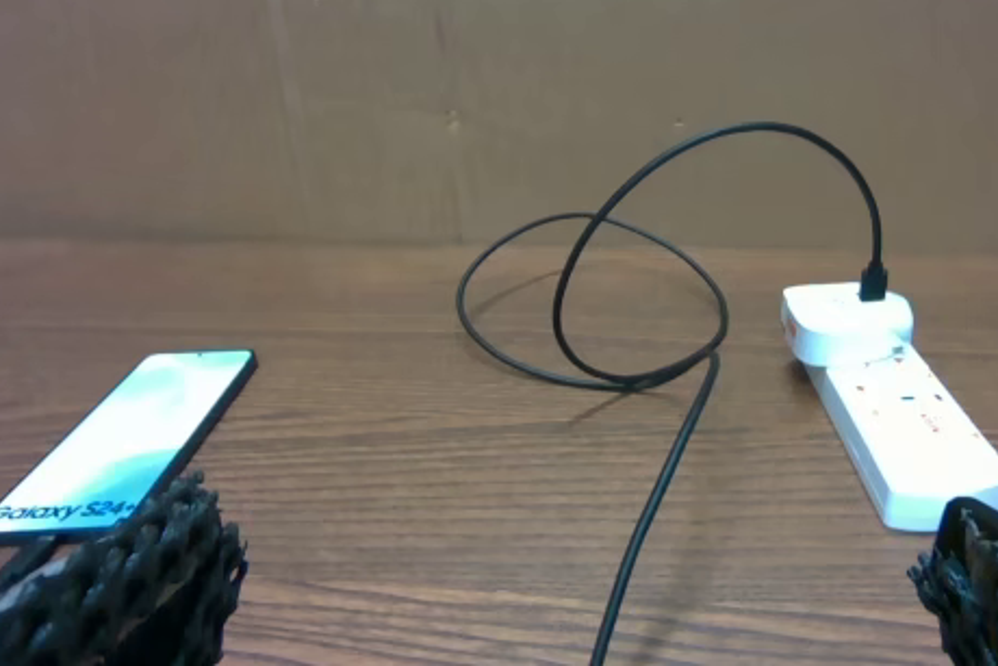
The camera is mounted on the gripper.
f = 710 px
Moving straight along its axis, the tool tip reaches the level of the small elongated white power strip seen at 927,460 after 19.7 centimeters.
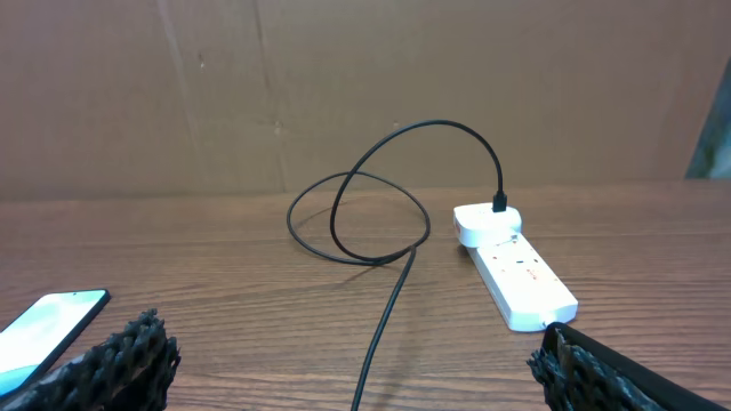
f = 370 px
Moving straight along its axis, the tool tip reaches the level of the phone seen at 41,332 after 19.6 centimeters.
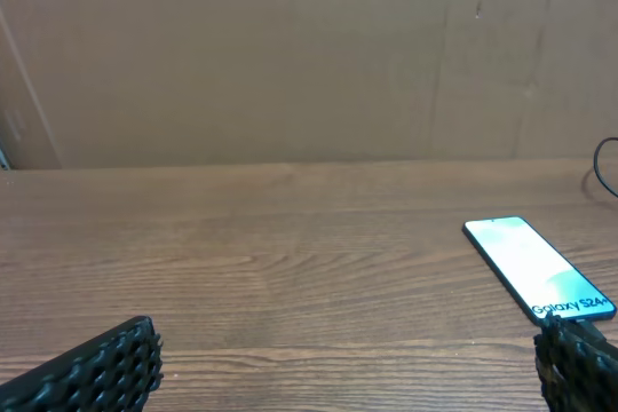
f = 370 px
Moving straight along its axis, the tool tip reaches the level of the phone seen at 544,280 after 21.1 centimeters.
